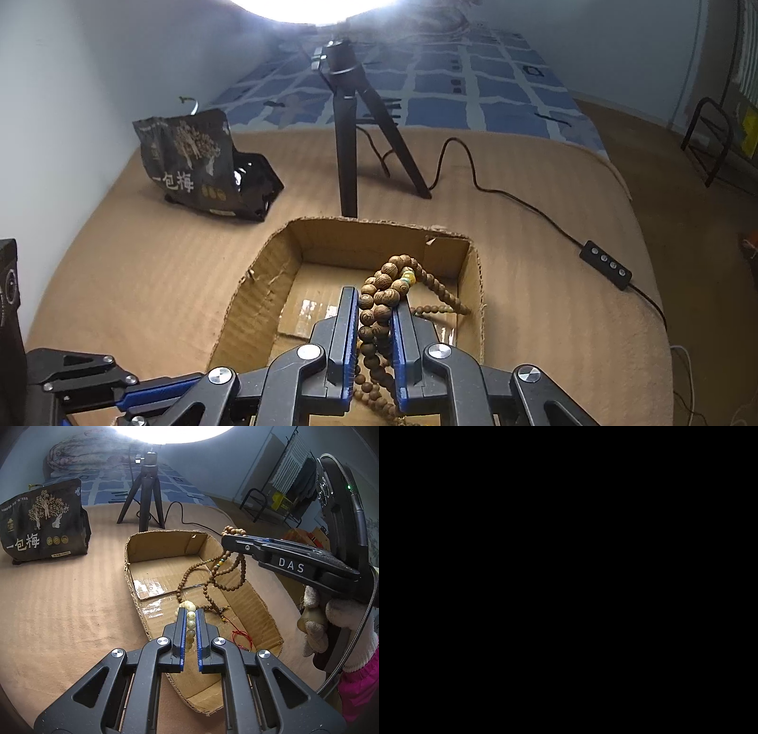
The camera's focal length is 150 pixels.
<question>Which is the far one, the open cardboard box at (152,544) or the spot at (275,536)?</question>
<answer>spot at (275,536)</answer>
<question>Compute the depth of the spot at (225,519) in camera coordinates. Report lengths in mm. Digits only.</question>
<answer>533</answer>
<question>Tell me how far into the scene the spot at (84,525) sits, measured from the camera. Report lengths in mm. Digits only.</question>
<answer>206</answer>
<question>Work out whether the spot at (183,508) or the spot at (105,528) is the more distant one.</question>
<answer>spot at (183,508)</answer>
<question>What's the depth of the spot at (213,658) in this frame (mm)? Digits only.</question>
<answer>70</answer>
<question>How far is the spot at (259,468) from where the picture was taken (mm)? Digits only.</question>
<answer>1495</answer>
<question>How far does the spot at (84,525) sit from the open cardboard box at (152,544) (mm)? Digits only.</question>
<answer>140</answer>
